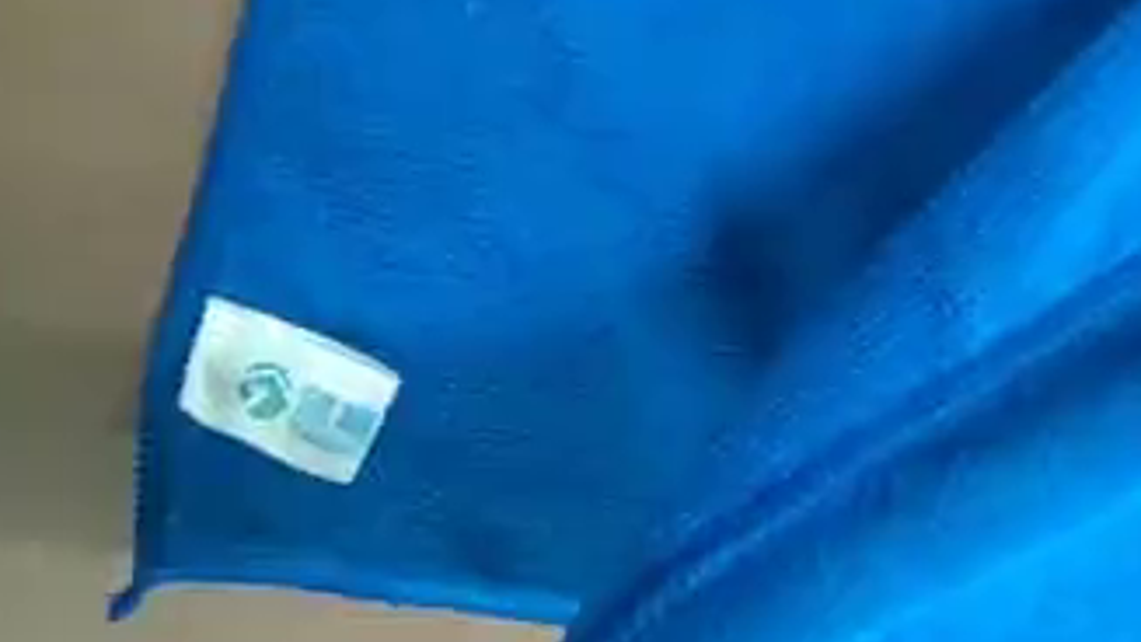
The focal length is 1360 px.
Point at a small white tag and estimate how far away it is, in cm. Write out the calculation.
Location: (284, 389)
Endpoints: (195, 352), (376, 433)
Apparent size = √((376 − 195)² + (433 − 352)²) = 198 px
True size ≈ 3.4 cm
Depth = focal length × true size ÷ apparent size = 1360 × 3.4 ÷ 198 = 23.4 cm
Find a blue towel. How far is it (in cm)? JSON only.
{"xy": [727, 19], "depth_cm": 22.0}
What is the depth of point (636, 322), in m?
0.24
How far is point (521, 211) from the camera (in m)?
0.23
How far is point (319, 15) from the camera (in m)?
0.20
